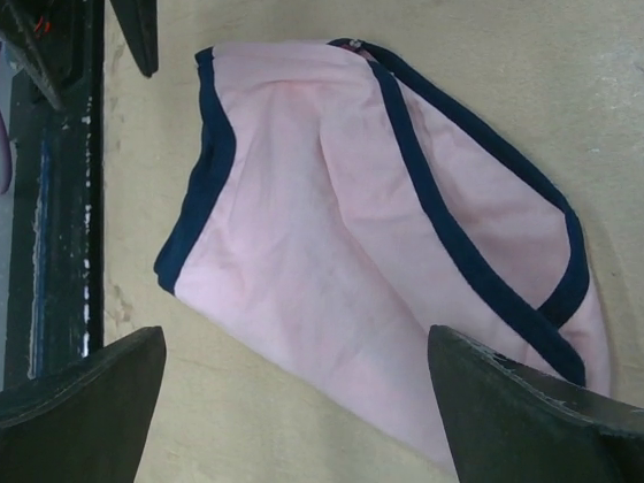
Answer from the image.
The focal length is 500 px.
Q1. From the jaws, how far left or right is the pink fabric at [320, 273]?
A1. It's 0.5 in right.

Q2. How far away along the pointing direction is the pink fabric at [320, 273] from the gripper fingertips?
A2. The pink fabric at [320, 273]: 2.2 in.

